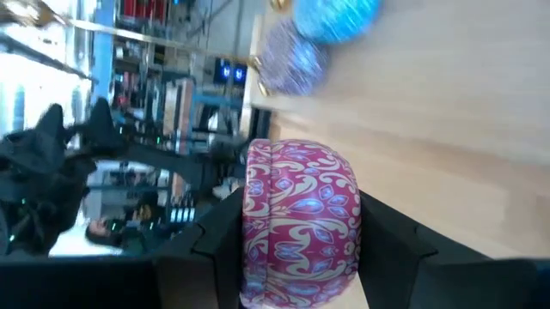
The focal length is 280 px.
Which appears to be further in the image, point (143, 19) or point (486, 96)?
point (143, 19)

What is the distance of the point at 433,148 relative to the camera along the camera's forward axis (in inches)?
11.80

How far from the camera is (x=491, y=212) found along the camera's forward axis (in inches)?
9.74

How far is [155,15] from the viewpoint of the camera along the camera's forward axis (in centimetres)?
430.6

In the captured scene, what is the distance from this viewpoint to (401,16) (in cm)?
17.1

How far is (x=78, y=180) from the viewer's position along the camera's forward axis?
392 mm

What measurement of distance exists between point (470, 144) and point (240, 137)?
66.7 cm

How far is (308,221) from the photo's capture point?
81 mm

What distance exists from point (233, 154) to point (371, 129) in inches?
19.72

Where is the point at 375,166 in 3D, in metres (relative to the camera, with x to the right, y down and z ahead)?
(0.135, 0.019, 0.369)

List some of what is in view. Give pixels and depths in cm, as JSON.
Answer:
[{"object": "pink patterned round tin", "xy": [301, 223], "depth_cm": 8.1}]

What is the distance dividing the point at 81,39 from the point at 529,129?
456.6 centimetres

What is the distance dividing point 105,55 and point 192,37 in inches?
54.00

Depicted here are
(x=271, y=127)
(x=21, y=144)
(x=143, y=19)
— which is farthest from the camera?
(x=143, y=19)

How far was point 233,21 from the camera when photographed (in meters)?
3.553

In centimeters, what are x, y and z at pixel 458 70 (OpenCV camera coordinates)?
(9.3, -4.1, 13.9)

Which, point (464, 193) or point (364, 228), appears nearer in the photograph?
point (364, 228)

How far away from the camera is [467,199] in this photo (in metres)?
0.267
